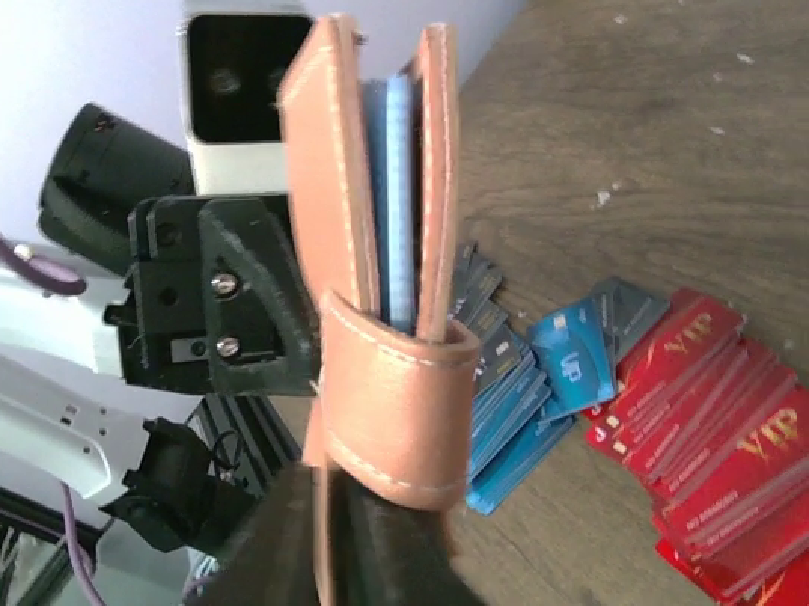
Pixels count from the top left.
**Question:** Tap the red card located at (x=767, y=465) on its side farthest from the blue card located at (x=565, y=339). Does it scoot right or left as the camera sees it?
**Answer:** left

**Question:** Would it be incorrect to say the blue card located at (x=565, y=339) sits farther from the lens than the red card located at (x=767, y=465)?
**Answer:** no

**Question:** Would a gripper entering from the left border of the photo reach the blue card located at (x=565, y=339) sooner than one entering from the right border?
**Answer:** no

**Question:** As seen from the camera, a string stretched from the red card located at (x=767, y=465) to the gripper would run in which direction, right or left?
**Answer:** left

